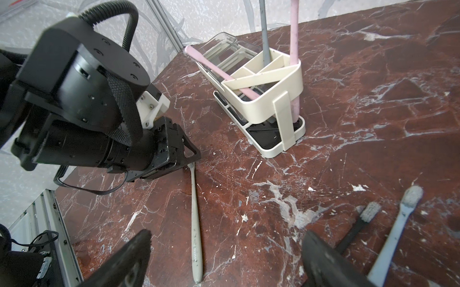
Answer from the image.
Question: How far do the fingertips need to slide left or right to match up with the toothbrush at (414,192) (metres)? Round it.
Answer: Lining my fingers up with the toothbrush at (414,192) takes a sideways move of 0.19 m to the right.

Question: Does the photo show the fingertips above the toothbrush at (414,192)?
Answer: No.

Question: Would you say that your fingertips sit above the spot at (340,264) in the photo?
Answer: Yes.

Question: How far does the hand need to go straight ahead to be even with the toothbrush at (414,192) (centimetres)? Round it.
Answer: The gripper's remaining advance to be level with the toothbrush at (414,192) is 6 cm.

